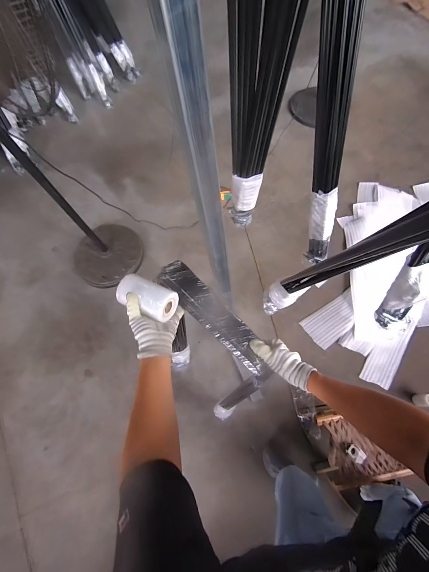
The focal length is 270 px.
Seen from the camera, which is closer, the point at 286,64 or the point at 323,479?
the point at 286,64

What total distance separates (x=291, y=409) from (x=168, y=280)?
0.925 metres

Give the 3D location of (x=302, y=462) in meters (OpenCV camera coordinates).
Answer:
(0.368, 0.740, 1.087)

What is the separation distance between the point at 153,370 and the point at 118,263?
1.205 meters

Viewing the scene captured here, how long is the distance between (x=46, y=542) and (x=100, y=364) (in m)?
0.687

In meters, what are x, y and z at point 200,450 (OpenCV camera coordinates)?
(-0.065, 0.763, 1.200)

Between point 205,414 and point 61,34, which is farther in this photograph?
point 61,34

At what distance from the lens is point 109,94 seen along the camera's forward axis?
2.144m

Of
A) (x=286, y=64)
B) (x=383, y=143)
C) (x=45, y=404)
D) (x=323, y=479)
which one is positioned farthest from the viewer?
(x=383, y=143)

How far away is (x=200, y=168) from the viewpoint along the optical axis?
32.6 centimetres

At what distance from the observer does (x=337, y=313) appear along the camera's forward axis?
1363 millimetres

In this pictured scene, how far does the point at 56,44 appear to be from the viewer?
76.57 inches

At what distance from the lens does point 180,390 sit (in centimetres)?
126.0

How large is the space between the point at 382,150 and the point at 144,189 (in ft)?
5.116

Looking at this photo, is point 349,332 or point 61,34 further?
point 61,34

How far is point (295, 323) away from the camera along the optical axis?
1.367 m

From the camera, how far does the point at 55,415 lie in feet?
4.102

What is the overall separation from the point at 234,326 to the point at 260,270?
1019 millimetres

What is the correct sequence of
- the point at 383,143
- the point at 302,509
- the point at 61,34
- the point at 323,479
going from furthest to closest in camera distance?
the point at 61,34 > the point at 383,143 > the point at 323,479 > the point at 302,509

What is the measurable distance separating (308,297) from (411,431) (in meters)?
1.123

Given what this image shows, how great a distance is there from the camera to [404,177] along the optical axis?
1.695 metres

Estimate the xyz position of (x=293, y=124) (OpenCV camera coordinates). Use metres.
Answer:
(0.551, -1.125, 1.926)

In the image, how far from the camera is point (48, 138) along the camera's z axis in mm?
2119
